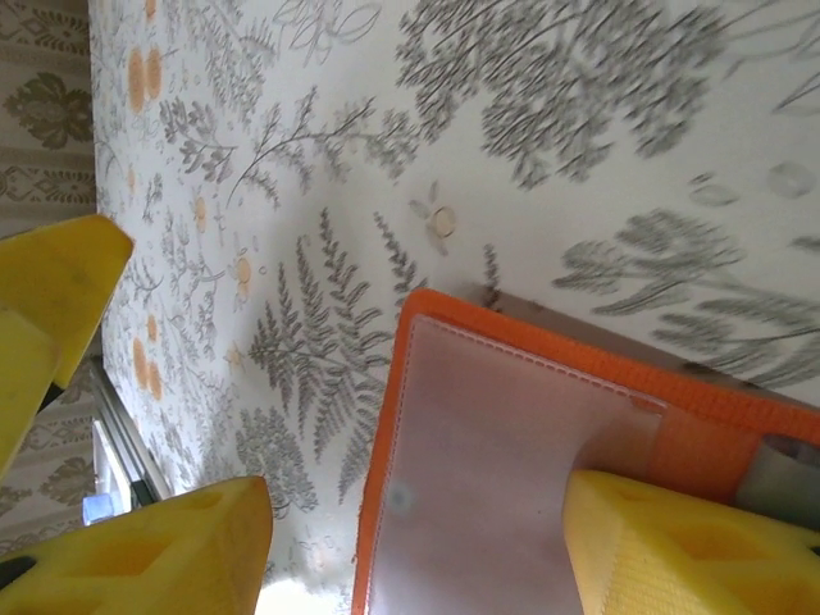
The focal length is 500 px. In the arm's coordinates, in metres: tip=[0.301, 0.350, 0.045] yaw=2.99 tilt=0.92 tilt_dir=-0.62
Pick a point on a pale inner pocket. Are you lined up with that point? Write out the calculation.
Pale inner pocket: at (500, 488)
Going straight down, the gripper lands at: (496, 466)
Offset right in the image ≈ 0.000 m
Offset up in the image ≈ -0.005 m
Image right, in the arm's axes = (cos(yaw), sin(yaw)) = (cos(2.99), sin(2.99)) = (-0.989, 0.151)
Image up, in the arm's axes = (-sin(yaw), cos(yaw)) = (-0.151, -0.989)
Move = offset right × image right + offset up × image up = 0.000 × (-0.989, 0.151) + (-0.005) × (-0.151, -0.989) = (0.001, 0.005) m
New position = tip + move = (0.301, 0.350) + (0.001, 0.005) = (0.302, 0.355) m
Distance to move = √(0.001² + 0.005²) = 0.005 m
Lined up (within 0.02 m)? 0.005 < 0.02, so yes
